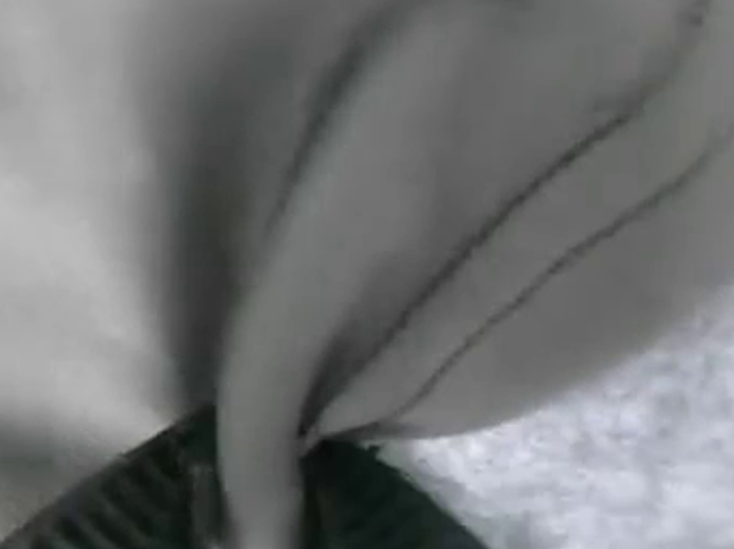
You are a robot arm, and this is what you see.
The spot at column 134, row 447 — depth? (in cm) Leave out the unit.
12.4
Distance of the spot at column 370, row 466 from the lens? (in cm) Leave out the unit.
11.6
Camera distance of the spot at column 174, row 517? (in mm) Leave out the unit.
107
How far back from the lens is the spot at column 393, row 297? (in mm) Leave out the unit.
107
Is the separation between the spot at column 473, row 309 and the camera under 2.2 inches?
No.
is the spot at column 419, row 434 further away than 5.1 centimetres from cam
Yes.
